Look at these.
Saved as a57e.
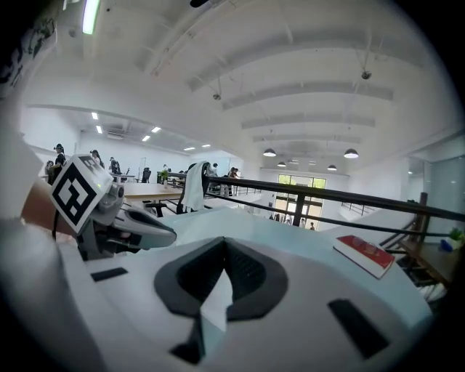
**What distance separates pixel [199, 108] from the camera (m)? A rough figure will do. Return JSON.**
{"result_m": 3.0}

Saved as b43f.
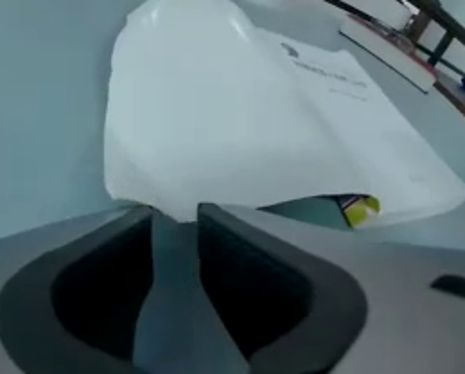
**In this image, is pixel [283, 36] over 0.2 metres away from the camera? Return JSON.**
{"result": true}

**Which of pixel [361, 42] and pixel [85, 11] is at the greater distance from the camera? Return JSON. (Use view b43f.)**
{"result": "pixel [361, 42]"}

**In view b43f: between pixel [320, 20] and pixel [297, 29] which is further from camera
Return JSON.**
{"result": "pixel [320, 20]"}

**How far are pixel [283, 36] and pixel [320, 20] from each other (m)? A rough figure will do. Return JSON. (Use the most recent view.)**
{"result_m": 0.3}

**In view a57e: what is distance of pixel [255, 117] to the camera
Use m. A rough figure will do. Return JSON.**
{"result_m": 3.9}

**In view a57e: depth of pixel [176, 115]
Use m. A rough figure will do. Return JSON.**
{"result_m": 2.5}

